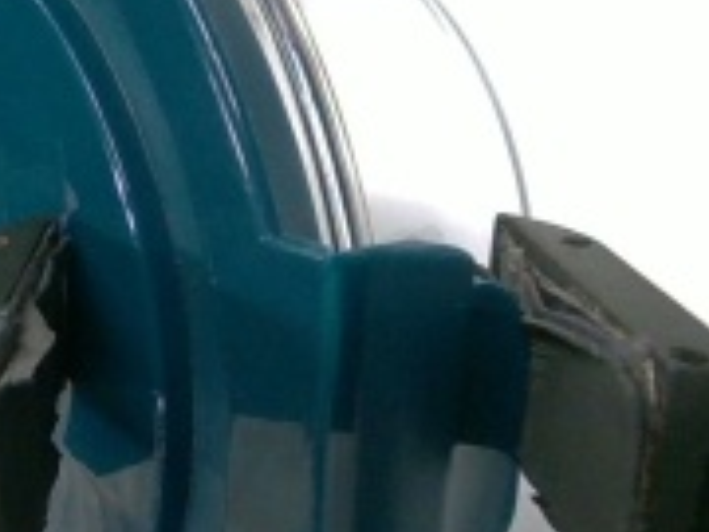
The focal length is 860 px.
Operator: In three-dimensional space, how far apart are the point at (265, 269) and the point at (218, 415), in inches?
Robot: Approx. 0.7 inches
Operator: Quick one: depth of the point at (667, 447), in inches?
Robot: Approx. 2.8 inches
Operator: What's the camera's distance to the point at (191, 419), in inches?
Robot: Approx. 3.4 inches
Operator: If I'm looking through this camera, how far away is the point at (218, 415), in inches?
Robot: Approx. 3.3 inches
Operator: Identify the one closer to the camera: the point at (9, 25) or the point at (265, 269).
Robot: The point at (265, 269)
